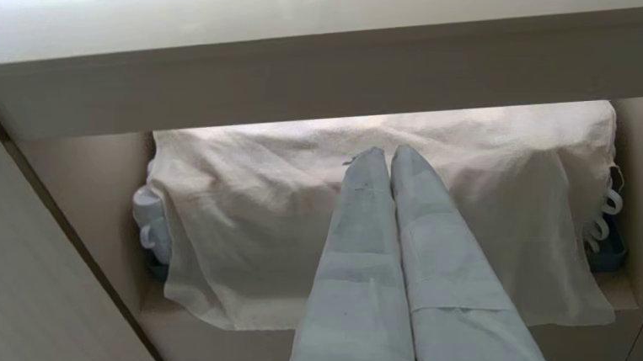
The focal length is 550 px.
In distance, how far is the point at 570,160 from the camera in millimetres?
785

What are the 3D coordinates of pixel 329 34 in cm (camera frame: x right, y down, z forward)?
(0.8, -14.2, 54.0)

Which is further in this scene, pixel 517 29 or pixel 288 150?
pixel 288 150

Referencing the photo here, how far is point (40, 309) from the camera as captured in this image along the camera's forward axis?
36.55 inches

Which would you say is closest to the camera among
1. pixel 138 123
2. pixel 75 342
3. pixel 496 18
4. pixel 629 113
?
pixel 496 18

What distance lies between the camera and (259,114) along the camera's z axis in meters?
0.615

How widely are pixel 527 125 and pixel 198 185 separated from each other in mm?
525

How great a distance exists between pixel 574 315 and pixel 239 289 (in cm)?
53.9

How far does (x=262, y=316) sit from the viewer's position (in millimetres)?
914

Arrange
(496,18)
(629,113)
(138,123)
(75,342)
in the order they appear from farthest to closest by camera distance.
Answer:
(75,342) > (629,113) > (138,123) > (496,18)

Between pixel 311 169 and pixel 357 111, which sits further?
pixel 311 169

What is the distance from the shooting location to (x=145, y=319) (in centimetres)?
95.6

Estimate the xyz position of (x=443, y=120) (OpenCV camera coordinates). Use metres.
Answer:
(0.194, -0.095, 0.870)

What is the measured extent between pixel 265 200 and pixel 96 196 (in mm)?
251

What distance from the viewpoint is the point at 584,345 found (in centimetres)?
89.0

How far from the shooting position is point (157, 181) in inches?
35.69

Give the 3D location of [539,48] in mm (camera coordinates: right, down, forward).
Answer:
(212, -128, 530)

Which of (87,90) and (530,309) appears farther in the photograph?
(530,309)

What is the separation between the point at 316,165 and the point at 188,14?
0.338m

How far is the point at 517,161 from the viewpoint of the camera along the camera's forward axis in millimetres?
792

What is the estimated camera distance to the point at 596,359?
91.9cm

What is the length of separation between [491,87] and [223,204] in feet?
1.610

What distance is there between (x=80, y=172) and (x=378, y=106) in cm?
45.6
